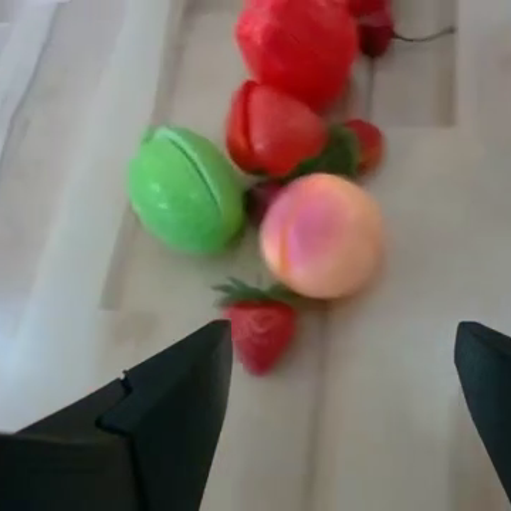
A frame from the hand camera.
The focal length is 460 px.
What planar move lines the claw up with the peach-pink ball, no forward motion (centimetres)?
Answer: Left: 0.2 cm, then up: 0.1 cm
In this wrist-cam shot, is the strawberry right of the fingers?
Answer: No
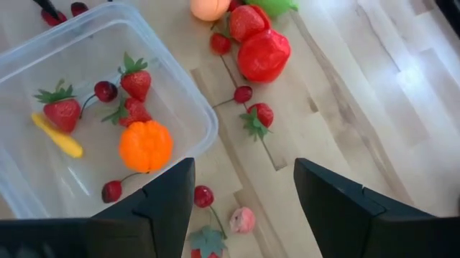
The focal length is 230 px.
What planar move lines the claw up with the tupperware, no forward motion (centimetres)?
Answer: Left: 9.4 cm, then up: 0.5 cm
In this wrist-cam shot, is the cherry right of the fingers?
Answer: No
